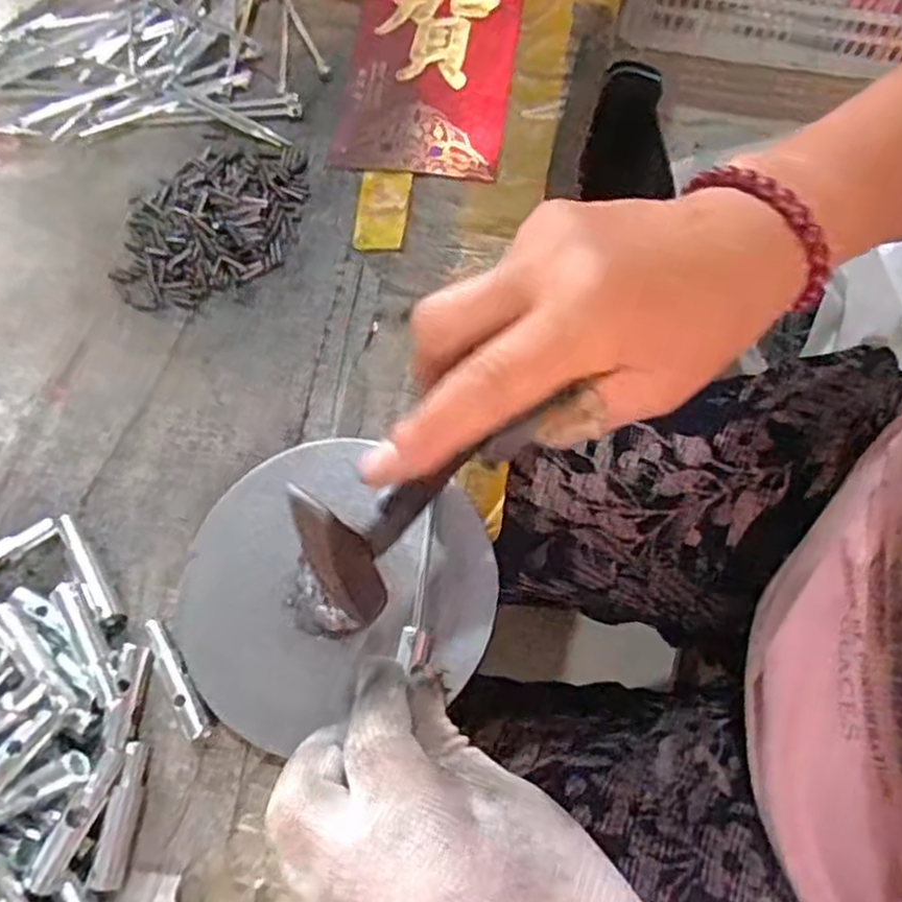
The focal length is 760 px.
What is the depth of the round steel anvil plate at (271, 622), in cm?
31.6
